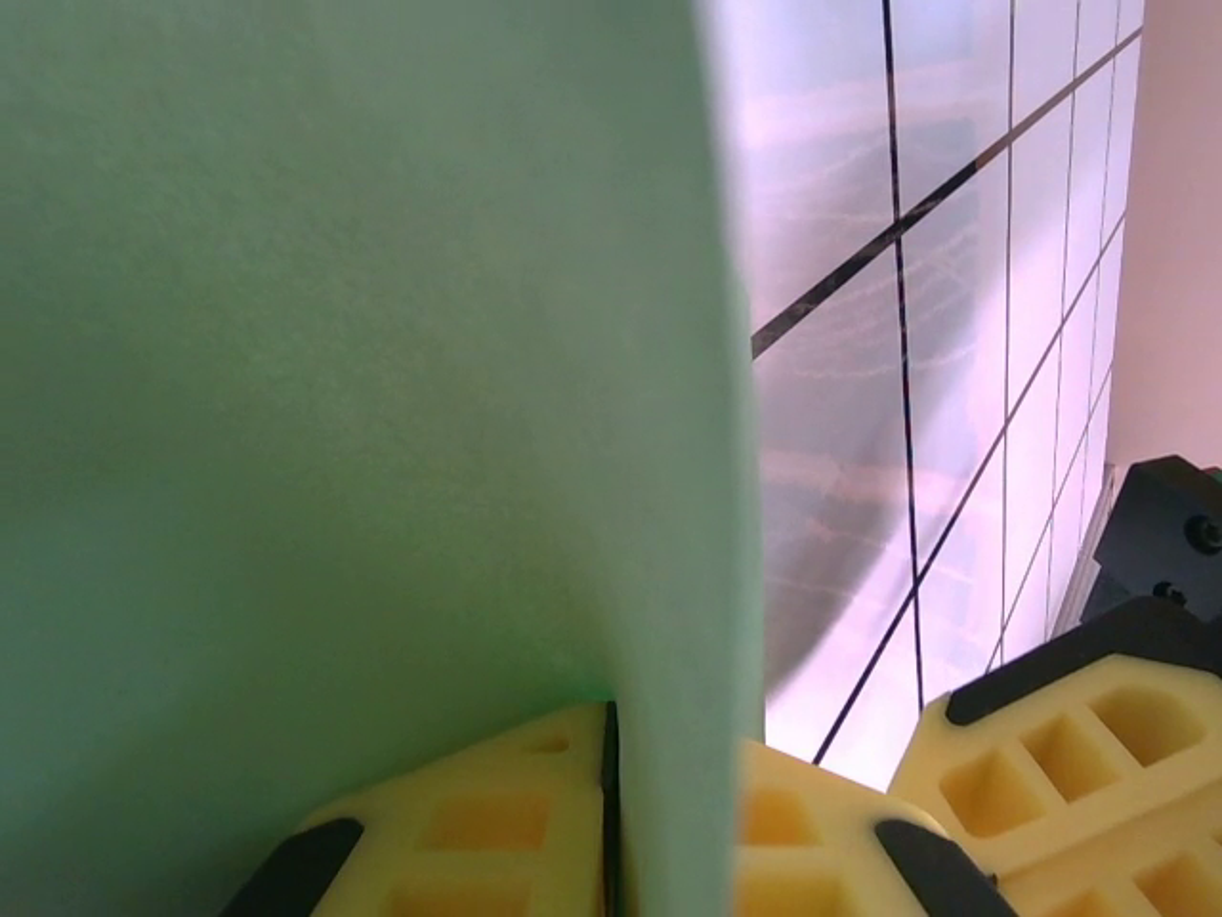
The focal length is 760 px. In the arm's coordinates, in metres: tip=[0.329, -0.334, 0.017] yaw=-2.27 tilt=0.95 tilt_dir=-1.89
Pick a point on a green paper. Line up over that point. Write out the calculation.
Green paper: at (375, 459)
Spot straight below the gripper: (568, 718)
Error right in the image ≈ -0.029 m
Error up in the image ≈ 0.037 m
Image right, in the arm's axes = (cos(yaw), sin(yaw)) = (cos(-2.27), sin(-2.27)) = (-0.644, -0.765)
Image up, in the arm's axes = (-sin(yaw), cos(yaw)) = (0.765, -0.644)
Move = error right × image right + error up × image up = -0.029 × (-0.644, -0.765) + 0.037 × (0.765, -0.644) = (0.047, -0.002) m
Target = tip + move = (0.329, -0.334) + (0.047, -0.002) = (0.376, -0.336) m
Length of the move = √(0.047² + (-0.002)²) = 0.047 m
Already lined up (within 0.02 m)? 0.047 ≥ 0.02, so no
